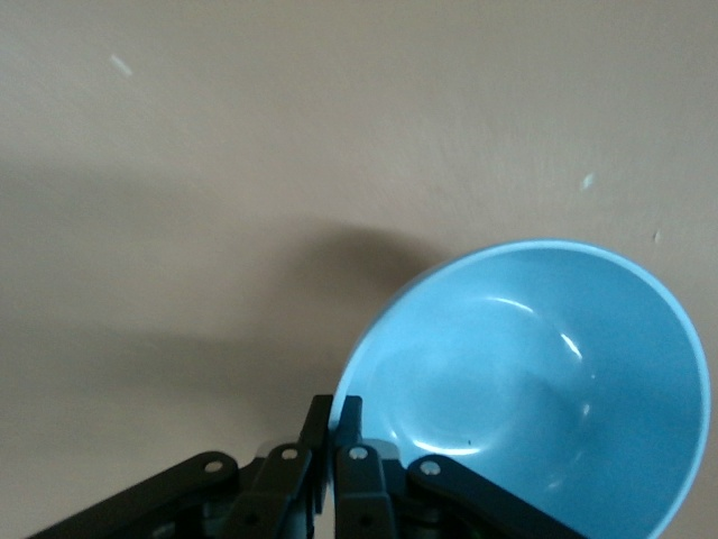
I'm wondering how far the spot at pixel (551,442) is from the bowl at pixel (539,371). About 0.031 metres
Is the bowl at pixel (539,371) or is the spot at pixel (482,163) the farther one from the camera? The spot at pixel (482,163)
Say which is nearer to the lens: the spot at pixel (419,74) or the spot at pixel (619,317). The spot at pixel (619,317)
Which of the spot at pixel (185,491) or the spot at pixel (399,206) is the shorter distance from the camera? The spot at pixel (185,491)
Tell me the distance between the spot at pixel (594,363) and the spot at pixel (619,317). About 0.026 metres
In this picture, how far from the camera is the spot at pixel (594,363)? About 0.177 metres
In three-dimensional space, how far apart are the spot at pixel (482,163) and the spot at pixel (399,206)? About 0.047 metres
